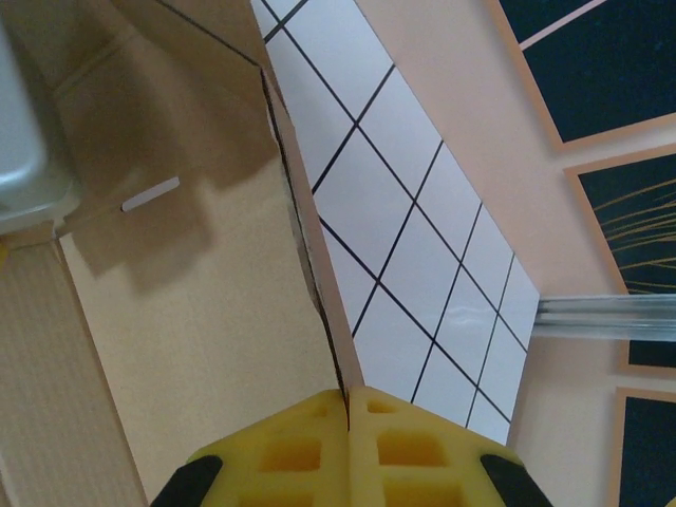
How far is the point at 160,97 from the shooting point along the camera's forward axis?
0.160m

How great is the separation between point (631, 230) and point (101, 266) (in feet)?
1.667

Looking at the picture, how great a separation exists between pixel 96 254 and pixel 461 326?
37.1cm

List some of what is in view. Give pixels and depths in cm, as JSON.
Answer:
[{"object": "broad panel", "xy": [201, 317], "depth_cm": 17.2}]

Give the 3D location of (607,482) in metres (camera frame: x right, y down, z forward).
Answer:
(0.297, 0.246, 0.454)

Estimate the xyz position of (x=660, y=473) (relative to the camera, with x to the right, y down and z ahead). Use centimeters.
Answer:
(33.8, 22.6, 43.4)

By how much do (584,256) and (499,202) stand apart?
129 mm

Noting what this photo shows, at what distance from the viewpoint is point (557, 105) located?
382mm

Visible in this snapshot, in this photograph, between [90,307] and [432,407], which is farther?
[432,407]

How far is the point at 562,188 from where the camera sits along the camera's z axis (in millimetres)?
450

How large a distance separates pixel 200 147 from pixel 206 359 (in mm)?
85

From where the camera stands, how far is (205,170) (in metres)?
0.159

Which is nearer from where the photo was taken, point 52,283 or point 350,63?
point 52,283

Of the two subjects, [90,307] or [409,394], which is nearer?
[90,307]

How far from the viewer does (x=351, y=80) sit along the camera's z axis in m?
0.372

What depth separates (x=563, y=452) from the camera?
1.625ft

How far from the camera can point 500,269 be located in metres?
0.531

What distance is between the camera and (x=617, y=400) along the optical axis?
0.499m
